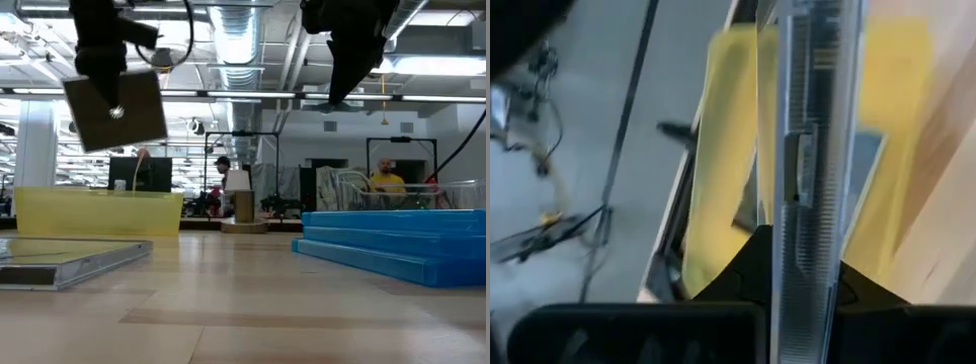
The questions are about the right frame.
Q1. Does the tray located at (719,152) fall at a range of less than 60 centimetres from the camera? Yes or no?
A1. yes

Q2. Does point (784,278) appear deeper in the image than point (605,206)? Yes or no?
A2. no

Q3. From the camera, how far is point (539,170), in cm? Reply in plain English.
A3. Point (539,170) lies at roughly 280.1 centimetres from the camera.

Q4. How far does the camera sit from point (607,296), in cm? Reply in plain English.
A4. Point (607,296) sits 224.5 centimetres from the camera.

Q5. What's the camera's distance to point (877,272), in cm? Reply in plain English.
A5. Point (877,272) sits 27.6 centimetres from the camera.

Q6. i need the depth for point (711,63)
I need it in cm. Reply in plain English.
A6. The distance from the camera to point (711,63) is 30.6 centimetres.

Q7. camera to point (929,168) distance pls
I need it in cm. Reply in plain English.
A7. Point (929,168) sits 25.1 centimetres from the camera.

